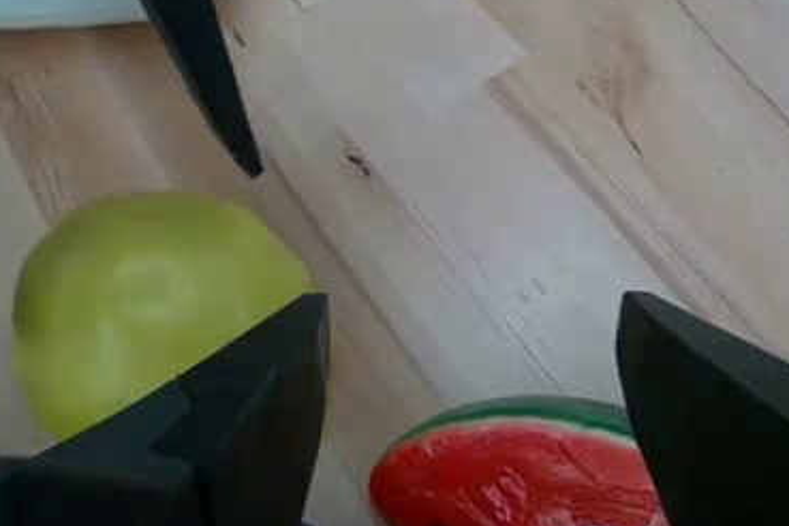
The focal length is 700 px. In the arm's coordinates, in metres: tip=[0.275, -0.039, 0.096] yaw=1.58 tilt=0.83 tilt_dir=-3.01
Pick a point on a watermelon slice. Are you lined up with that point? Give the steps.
Watermelon slice: pixel (512, 486)
Going straight down, the gripper lands at: (498, 406)
Error right in the image ≈ 0.003 m
Error up in the image ≈ -0.019 m
Image right, in the arm's axes = (cos(yaw), sin(yaw)) = (cos(1.58), sin(1.58)) = (-0.009, 1.000)
Image up, in the arm's axes = (-sin(yaw), cos(yaw)) = (-1.000, -0.009)
Move = error right × image right + error up × image up = 0.003 × (-0.009, 1.000) + (-0.019) × (-1.000, -0.009) = (0.019, 0.003) m
New position = tip + move = (0.275, -0.039) + (0.019, 0.003) = (0.294, -0.036) m
Length of the move = √(0.019² + 0.003²) = 0.019 m
Lined up (within 0.02 m)? 0.019 < 0.02, so yes
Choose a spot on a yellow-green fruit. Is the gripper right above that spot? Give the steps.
Yellow-green fruit: pixel (159, 272)
Going straight down, the gripper lands at: (498, 406)
Error right in the image ≈ -0.075 m
Error up in the image ≈ 0.025 m
Image right, in the arm's axes = (cos(yaw), sin(yaw)) = (cos(1.58), sin(1.58)) = (-0.009, 1.000)
Image up, in the arm's axes = (-sin(yaw), cos(yaw)) = (-1.000, -0.009)
Move = error right × image right + error up × image up = -0.075 × (-0.009, 1.000) + 0.025 × (-1.000, -0.009) = (-0.024, -0.075) m
New position = tip + move = (0.275, -0.039) + (-0.024, -0.075) = (0.251, -0.114) m
Length of the move = √((-0.024)² + (-0.075)²) = 0.079 m
Lined up (within 0.02 m)? 0.079 ≥ 0.02, so no
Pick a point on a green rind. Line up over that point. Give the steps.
Green rind: pixel (578, 413)
Going straight down, the gripper lands at: (498, 406)
Error right in the image ≈ 0.020 m
Error up in the image ≈ -0.003 m
Image right, in the arm's axes = (cos(yaw), sin(yaw)) = (cos(1.58), sin(1.58)) = (-0.009, 1.000)
Image up, in the arm's axes = (-sin(yaw), cos(yaw)) = (-1.000, -0.009)
Move = error right × image right + error up × image up = 0.020 × (-0.009, 1.000) + (-0.003) × (-1.000, -0.009) = (0.003, 0.020) m
New position = tip + move = (0.275, -0.039) + (0.003, 0.020) = (0.278, -0.019) m
Length of the move = √(0.003² + 0.020²) = 0.02022 m
Lined up already (within 0.02 m)? 0.02022 ≥ 0.02, so no
